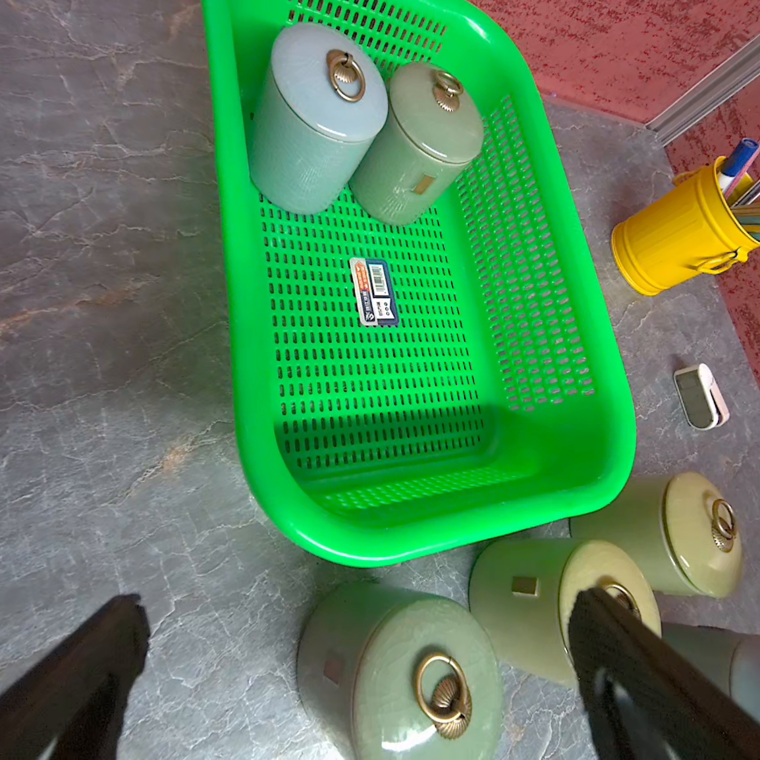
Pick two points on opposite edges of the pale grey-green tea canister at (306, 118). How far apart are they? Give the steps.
Physical size ≈ 7.7 cm
Opposite edges: (256, 103), (373, 138)
Size in the image = √((373 − 256)² + (138 − 103)²) = 122 px
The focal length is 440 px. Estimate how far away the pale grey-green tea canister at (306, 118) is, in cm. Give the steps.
Depth = focal length × physical size / size in the image = 440 × 7.7 / 122 = 27.8 cm
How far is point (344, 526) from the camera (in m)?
0.195
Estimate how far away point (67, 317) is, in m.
0.260
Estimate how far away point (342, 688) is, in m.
0.201
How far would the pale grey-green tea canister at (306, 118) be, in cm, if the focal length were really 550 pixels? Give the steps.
Depth = focal length × physical size / size in the image = 550 × 7.7 / 122 = 34.7 cm
